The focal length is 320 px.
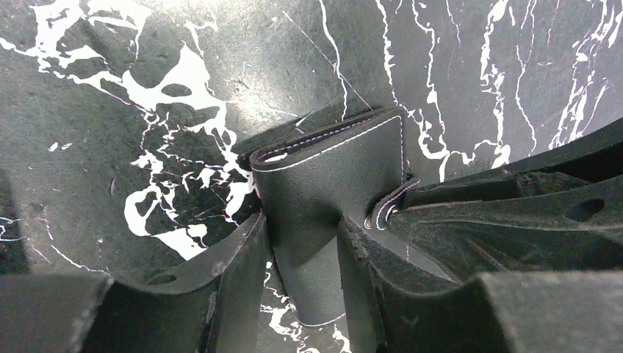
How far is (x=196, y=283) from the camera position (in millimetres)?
70

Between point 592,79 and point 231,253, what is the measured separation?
0.288 metres

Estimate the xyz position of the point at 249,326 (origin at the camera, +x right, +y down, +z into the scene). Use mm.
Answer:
(-17, 44, 96)

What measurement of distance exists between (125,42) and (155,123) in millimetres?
27

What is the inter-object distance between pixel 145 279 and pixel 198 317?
9.8 cm

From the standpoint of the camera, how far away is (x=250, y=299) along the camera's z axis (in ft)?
0.316

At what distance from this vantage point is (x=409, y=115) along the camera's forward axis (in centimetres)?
16.6

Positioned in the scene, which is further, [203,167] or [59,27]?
[203,167]

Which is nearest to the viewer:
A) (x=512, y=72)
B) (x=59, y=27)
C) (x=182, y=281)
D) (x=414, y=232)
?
(x=182, y=281)

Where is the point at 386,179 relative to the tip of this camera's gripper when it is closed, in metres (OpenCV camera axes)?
(0.042, -0.018, 0.007)

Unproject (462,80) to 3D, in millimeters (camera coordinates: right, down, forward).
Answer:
(86, -54, 173)

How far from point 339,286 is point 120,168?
11.8cm

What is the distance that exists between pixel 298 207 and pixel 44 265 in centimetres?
9.7

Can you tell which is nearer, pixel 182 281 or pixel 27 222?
pixel 182 281

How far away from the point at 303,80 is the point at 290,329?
14.4 centimetres

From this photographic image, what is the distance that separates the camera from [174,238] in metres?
0.134

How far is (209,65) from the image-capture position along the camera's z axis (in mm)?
114

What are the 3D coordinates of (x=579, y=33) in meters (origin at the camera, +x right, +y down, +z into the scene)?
(0.177, -0.095, 0.203)

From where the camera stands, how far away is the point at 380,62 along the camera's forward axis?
0.477 feet

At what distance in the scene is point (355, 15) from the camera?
0.430 feet

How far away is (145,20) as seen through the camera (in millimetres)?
100

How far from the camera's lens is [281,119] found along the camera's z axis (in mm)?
135

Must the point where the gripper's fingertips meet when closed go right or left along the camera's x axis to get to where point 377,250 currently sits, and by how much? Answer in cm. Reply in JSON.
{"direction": "right", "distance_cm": 2.4}

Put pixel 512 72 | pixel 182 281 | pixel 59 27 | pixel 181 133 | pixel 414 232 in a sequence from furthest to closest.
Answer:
pixel 512 72
pixel 414 232
pixel 181 133
pixel 59 27
pixel 182 281

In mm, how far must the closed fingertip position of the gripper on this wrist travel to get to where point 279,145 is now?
36

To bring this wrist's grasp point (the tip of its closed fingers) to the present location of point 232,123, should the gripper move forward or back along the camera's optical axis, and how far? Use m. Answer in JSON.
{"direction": "back", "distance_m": 0.023}

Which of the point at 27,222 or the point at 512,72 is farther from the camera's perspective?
the point at 512,72
